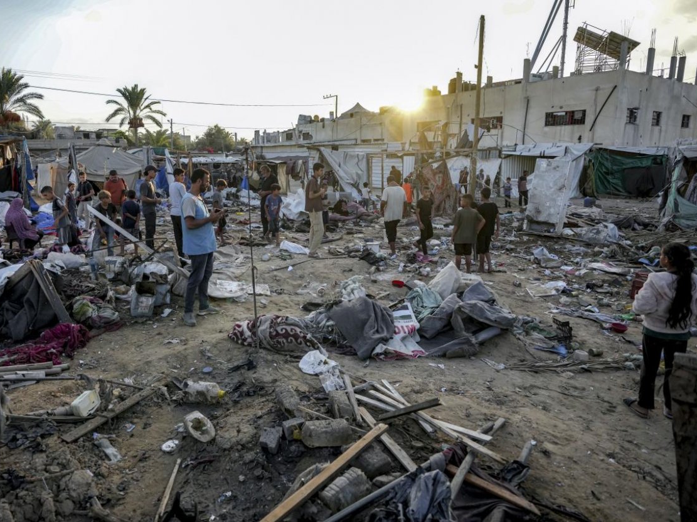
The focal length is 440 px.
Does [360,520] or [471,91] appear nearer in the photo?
[360,520]

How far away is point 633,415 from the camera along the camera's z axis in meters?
3.89

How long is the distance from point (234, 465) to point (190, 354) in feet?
6.24

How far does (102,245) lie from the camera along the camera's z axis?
8.37 metres

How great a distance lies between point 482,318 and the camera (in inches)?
204

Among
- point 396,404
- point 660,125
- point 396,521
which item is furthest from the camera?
point 660,125

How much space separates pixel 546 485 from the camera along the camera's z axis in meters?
2.82

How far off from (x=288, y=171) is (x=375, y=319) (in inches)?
573

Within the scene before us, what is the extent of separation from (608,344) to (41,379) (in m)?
6.16

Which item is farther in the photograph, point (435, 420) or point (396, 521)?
point (435, 420)

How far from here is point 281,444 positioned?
9.68 feet

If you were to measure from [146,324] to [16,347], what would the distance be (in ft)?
4.29

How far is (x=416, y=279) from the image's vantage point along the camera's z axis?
8.00 metres

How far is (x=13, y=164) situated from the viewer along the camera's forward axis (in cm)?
1465

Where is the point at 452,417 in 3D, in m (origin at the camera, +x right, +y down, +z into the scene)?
(0.82, 1.24, 3.51)

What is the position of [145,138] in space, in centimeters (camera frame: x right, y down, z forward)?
(-1634, -991, 3502)

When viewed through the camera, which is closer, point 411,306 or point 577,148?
point 411,306

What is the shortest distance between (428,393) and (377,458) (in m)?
1.30

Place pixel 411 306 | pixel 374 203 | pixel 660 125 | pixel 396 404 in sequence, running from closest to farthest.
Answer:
pixel 396 404
pixel 411 306
pixel 374 203
pixel 660 125

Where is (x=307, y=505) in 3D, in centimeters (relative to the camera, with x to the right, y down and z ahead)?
(-22, 134, 240)

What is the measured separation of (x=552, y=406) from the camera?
13.1ft

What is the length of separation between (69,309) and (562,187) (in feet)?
36.0

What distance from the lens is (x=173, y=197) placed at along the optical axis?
6.91 meters
